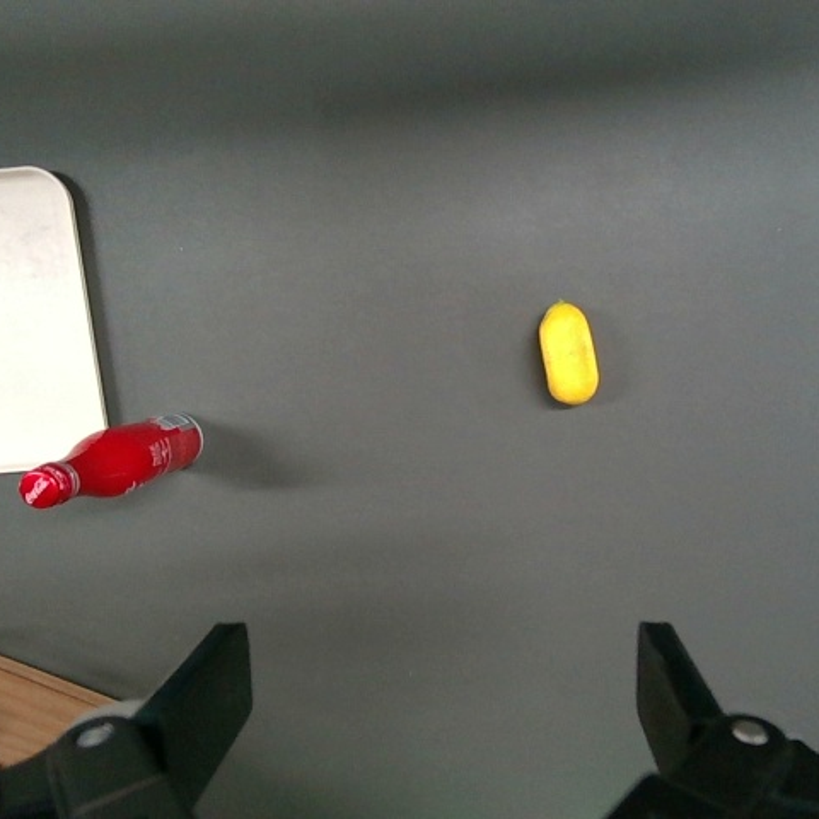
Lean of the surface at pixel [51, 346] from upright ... 90 deg
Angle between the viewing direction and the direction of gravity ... 8 deg
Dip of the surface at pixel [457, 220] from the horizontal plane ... 0 deg
